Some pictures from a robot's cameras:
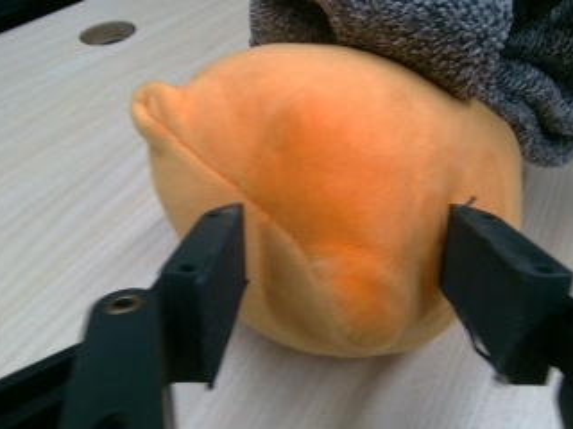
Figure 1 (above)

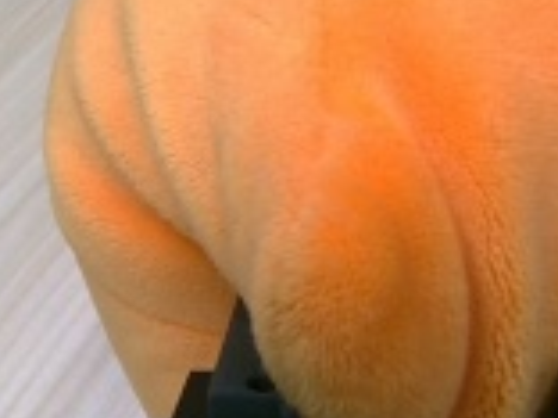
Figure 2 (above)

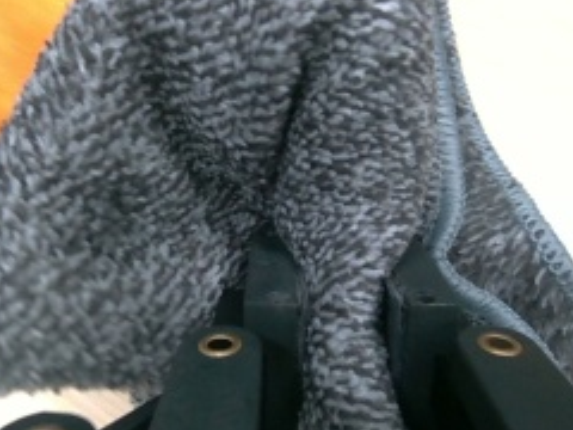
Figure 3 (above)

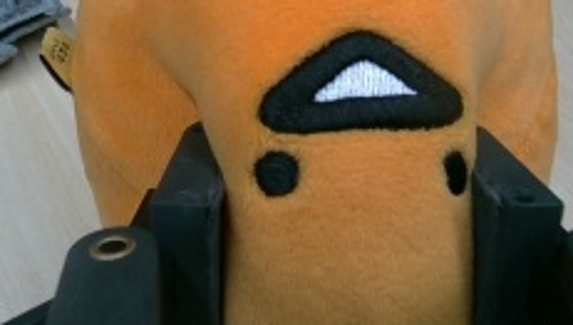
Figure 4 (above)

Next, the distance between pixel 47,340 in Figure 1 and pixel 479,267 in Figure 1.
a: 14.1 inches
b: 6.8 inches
b
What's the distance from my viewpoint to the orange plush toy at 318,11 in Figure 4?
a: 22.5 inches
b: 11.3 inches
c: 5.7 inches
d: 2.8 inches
d
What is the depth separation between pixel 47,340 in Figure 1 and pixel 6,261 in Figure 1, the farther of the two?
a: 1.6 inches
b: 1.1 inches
b
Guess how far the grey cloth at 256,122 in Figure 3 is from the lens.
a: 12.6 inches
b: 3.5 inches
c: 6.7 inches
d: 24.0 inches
b
